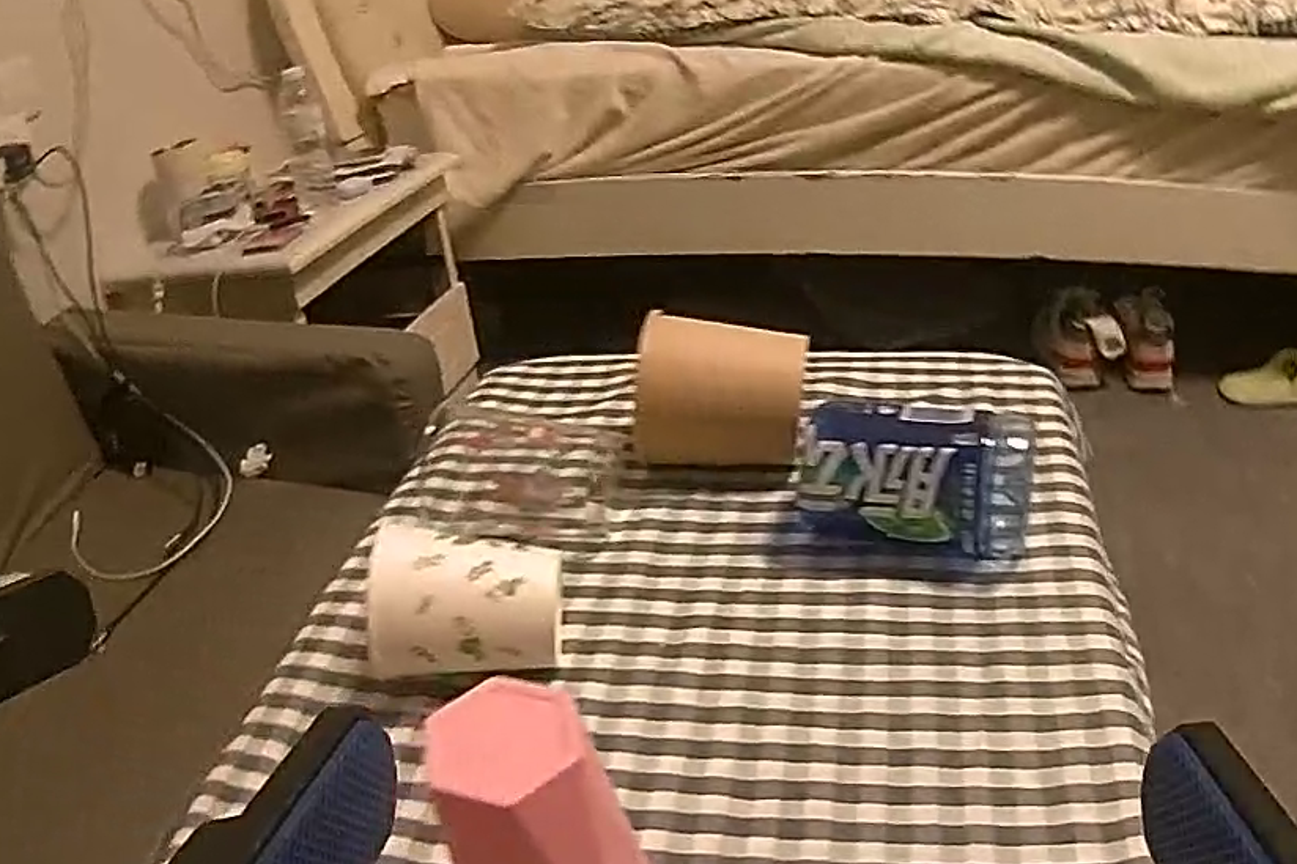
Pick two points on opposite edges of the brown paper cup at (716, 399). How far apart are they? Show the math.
True size ≈ 7.6 cm
Opposite edges: (709, 465), (725, 324)
Apparent size = √((725 − 709)² + (465 − 324)²) = 142 px
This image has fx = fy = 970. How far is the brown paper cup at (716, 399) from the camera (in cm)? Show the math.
Distance = focal length × true size ÷ apparent size = 970 × 7.6 ÷ 142 = 51.9 cm
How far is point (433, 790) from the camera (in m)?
0.253
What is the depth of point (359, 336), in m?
0.945
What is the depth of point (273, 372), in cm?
92.3
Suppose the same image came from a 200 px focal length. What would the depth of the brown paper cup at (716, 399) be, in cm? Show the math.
Distance = focal length × true size ÷ apparent size = 200 × 7.6 ÷ 142 = 10.7 cm
